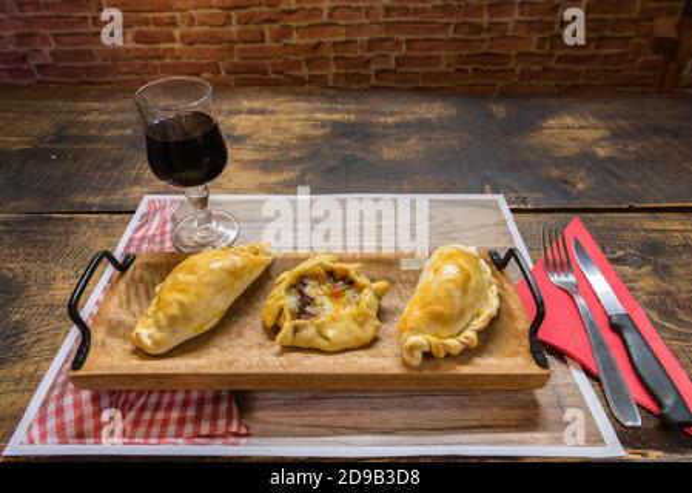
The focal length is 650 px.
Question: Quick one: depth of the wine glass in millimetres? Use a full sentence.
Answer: The distance from the camera to the wine glass is 605 millimetres.

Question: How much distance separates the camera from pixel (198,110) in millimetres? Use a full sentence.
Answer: Measured from the camera, pixel (198,110) is 605 millimetres away.

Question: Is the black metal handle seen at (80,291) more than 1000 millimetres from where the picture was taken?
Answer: No

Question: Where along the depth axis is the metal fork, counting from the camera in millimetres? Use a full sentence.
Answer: The camera sees the metal fork at a depth of 531 millimetres.

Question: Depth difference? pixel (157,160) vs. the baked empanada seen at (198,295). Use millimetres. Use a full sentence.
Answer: Along the optical axis, pixel (157,160) is offset behind the baked empanada seen at (198,295) by 94 millimetres.

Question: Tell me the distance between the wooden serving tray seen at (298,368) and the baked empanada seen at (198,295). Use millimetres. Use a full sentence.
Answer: The distance separating the wooden serving tray seen at (298,368) and the baked empanada seen at (198,295) is roughly 104 millimetres.

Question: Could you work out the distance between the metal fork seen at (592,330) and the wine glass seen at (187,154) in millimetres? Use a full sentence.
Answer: The direct distance between the metal fork seen at (592,330) and the wine glass seen at (187,154) works out to 390 millimetres.

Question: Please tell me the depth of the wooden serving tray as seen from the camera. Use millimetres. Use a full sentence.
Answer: In camera coordinates, the wooden serving tray has a depth of 477 millimetres.

